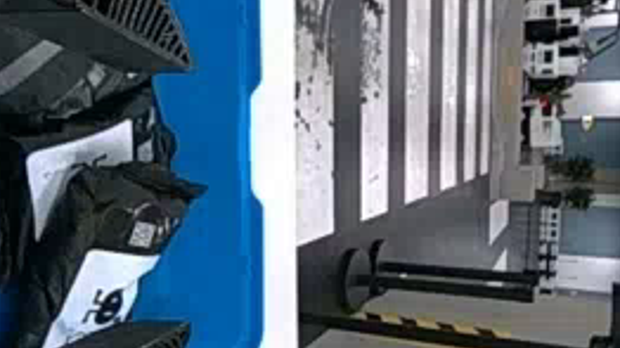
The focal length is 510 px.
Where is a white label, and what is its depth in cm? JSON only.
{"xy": [102, 147], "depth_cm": 27.9}
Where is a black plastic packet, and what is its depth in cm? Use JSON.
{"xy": [119, 211], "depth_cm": 27.1}
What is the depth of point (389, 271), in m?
2.919
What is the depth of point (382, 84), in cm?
287.1
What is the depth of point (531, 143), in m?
8.982
